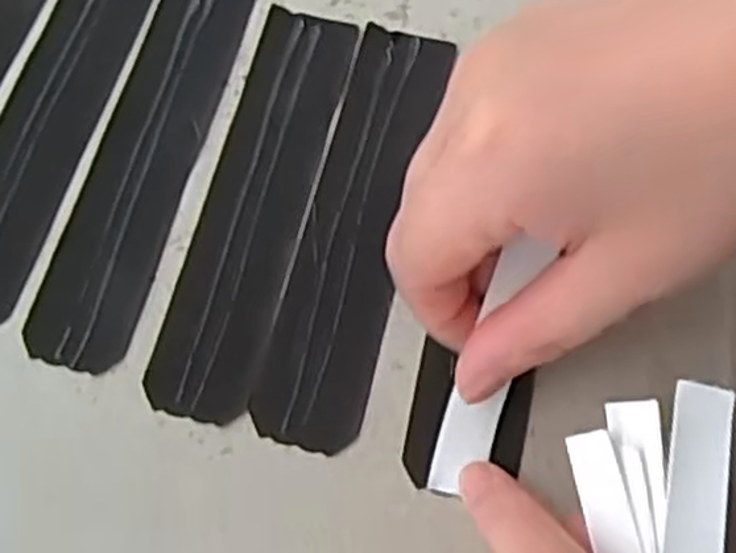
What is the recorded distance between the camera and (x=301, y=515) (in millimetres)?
253

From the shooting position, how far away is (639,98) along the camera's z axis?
0.192 metres

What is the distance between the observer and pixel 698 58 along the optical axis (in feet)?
0.631

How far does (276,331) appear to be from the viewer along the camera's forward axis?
0.880 ft

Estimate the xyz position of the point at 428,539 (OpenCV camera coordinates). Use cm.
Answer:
(1.6, 7.1, 25.1)

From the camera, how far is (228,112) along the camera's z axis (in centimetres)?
29.3

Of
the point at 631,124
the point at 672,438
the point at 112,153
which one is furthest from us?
the point at 112,153

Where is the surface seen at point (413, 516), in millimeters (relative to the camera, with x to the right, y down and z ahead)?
(12, 65, 253)

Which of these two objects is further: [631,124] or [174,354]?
[174,354]

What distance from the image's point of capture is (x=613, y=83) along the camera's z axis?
0.193 m

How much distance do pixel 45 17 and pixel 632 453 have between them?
0.761 feet

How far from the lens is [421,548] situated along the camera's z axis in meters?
0.250

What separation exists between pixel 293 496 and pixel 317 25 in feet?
0.505

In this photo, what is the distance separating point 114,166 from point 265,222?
0.053m

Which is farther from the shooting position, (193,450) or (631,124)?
(193,450)

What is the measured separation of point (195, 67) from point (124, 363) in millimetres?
102

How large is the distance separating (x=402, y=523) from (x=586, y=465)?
5.3 centimetres

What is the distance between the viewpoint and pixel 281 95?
29.6 cm

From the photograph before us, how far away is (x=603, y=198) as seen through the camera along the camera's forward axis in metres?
0.203

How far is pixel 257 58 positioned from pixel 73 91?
62mm

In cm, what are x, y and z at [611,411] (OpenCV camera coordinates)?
(6.2, 3.4, 23.7)

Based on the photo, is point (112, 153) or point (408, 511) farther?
point (112, 153)

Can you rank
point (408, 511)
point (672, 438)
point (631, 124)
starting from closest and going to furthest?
point (631, 124), point (672, 438), point (408, 511)
